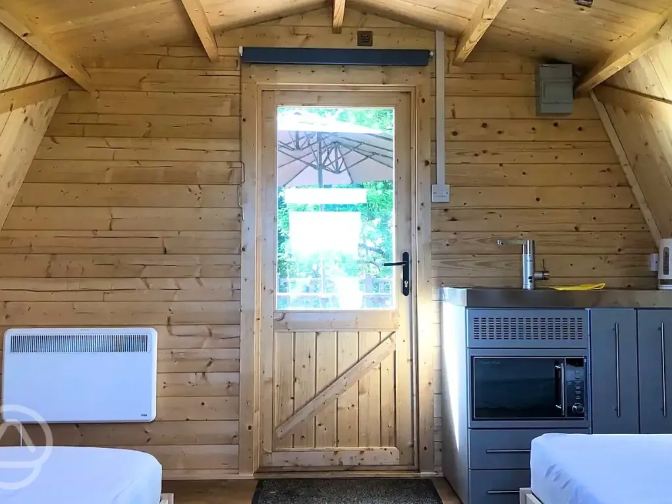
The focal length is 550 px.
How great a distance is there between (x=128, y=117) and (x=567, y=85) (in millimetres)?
2217

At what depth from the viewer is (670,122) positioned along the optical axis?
244cm

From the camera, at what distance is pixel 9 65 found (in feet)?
7.22

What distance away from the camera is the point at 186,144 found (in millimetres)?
2800

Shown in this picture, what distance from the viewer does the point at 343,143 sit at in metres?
2.94

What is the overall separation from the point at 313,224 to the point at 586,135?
1.48 meters

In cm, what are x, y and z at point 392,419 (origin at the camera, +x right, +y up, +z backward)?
(29, -86, -284)

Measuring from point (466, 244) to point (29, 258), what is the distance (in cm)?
219

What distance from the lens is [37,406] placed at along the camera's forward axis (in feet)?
8.54

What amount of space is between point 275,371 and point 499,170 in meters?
1.54

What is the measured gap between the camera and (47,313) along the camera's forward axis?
2.72 meters

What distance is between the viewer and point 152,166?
279 cm

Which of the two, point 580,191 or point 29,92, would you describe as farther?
point 580,191

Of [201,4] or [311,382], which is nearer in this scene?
[201,4]

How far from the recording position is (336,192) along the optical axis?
115 inches

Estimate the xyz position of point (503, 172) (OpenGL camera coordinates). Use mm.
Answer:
(858, 405, -2855)

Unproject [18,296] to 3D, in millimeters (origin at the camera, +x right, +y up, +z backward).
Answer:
(-1569, -221, -2715)

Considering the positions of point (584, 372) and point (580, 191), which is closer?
point (584, 372)

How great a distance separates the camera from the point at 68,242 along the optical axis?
9.02 feet

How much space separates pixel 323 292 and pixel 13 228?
1575 millimetres

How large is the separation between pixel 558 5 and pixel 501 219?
1.01 m
